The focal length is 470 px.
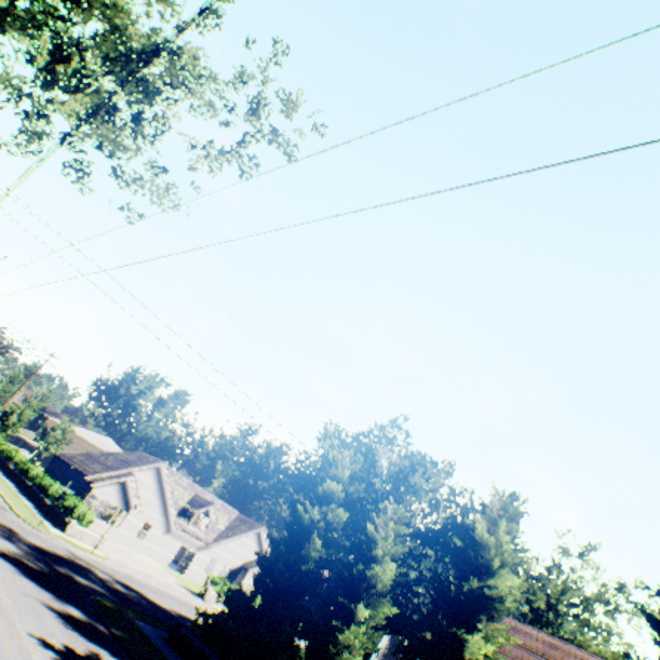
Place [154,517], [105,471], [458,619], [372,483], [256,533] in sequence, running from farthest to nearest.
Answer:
[256,533] → [154,517] → [105,471] → [372,483] → [458,619]

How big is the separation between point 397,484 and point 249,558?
36319 mm

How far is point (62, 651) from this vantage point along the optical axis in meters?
14.4

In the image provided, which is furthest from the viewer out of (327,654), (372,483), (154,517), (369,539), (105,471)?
(154,517)

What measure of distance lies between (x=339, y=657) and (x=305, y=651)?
1.34 m

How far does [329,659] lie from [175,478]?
39.4 metres

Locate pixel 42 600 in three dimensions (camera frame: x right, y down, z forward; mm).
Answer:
(-10173, 9645, 17843)

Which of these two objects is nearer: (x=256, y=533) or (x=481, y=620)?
(x=481, y=620)

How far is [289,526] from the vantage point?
2289 centimetres

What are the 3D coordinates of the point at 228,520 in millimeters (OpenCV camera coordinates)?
(-11500, 22125, 56379)

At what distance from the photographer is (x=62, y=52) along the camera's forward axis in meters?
16.9

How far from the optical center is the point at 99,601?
21393 mm

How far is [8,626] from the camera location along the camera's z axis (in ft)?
46.1

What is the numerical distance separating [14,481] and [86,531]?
15.0 m

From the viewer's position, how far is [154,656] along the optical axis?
18219mm

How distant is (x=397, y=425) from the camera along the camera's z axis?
1056 inches

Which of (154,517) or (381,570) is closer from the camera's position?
(381,570)

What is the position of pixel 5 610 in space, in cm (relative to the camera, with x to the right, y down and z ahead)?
(-964, 841, 1506)

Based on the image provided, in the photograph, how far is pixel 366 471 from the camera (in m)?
27.6

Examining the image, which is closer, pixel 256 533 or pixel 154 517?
pixel 154 517

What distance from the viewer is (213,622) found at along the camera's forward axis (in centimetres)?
1987

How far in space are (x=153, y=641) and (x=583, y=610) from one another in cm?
3431

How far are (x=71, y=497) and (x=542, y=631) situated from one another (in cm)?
3296
